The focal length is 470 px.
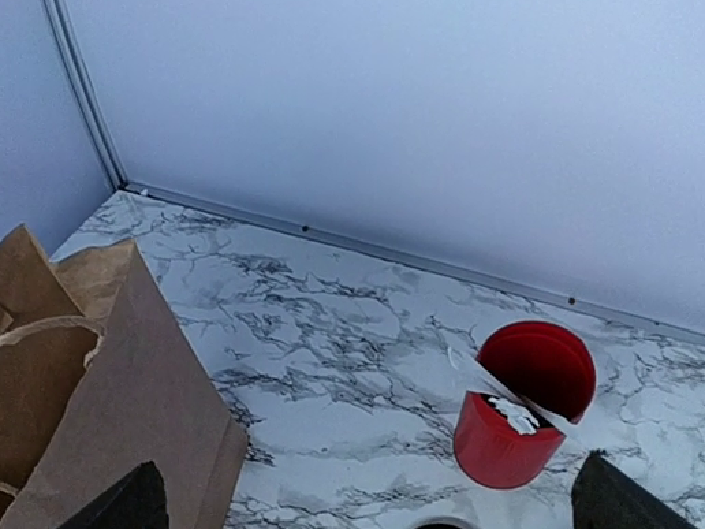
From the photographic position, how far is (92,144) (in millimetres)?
805

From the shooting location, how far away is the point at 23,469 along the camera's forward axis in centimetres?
25.8

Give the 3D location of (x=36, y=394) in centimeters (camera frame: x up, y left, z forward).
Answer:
(-8.8, 21.5, 26.3)

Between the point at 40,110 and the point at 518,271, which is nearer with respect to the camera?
the point at 518,271

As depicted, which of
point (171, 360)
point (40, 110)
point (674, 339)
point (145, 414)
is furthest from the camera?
point (40, 110)

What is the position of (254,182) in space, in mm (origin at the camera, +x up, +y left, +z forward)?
(128, 153, 720)

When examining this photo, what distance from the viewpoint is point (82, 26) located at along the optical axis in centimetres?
63.6

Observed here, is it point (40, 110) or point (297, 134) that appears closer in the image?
point (297, 134)

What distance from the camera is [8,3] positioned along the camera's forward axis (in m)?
0.536

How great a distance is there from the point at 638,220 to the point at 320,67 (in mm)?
421

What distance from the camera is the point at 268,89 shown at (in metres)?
0.586

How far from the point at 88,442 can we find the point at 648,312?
2.132 ft

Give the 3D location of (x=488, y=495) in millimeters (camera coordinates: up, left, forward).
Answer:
(-233, -135, 424)

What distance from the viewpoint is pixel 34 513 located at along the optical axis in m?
0.155

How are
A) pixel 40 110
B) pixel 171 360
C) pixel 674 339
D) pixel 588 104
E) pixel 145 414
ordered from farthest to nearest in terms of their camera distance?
pixel 40 110 > pixel 674 339 > pixel 588 104 > pixel 171 360 > pixel 145 414

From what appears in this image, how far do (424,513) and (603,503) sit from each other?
39.3 centimetres

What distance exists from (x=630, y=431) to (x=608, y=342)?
125 millimetres

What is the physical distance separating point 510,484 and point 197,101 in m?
0.648

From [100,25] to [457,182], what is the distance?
0.610 metres

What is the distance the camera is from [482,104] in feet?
1.570

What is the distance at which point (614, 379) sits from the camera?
499mm

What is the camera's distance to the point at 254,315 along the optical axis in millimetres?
607

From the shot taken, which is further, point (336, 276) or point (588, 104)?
point (336, 276)
